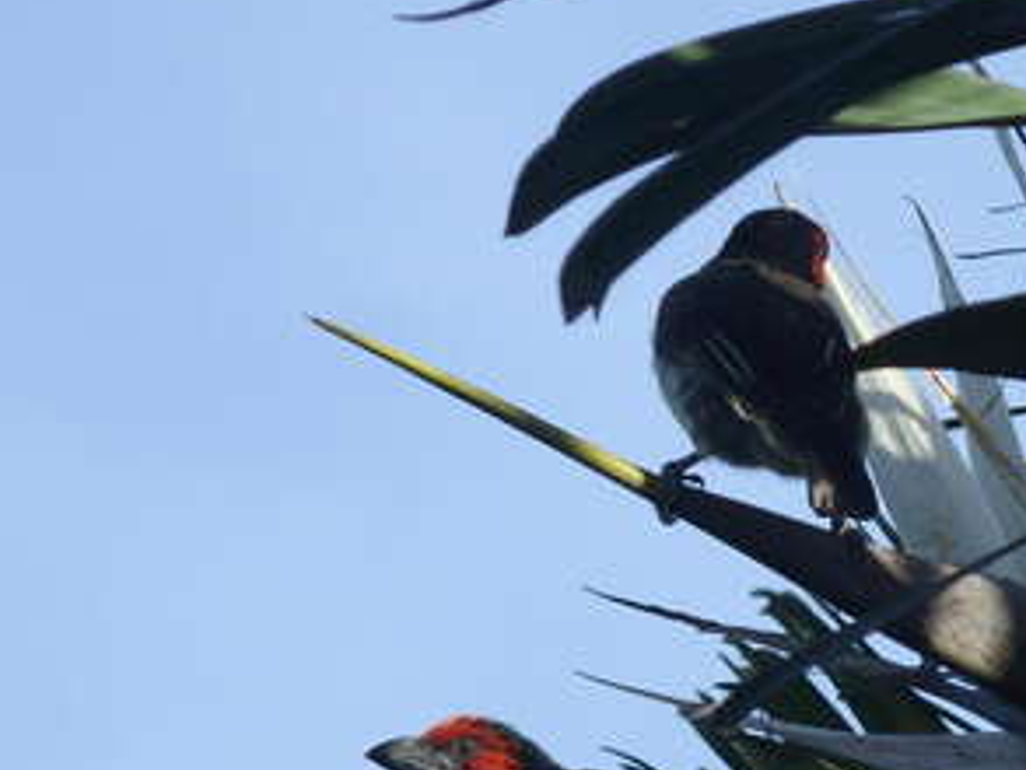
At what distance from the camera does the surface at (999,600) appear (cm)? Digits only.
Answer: 89.6
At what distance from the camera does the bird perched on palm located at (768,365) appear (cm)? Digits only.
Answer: 140.8
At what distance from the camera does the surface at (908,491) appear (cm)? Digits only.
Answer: 108.0
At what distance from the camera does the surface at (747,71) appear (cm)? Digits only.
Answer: 84.8
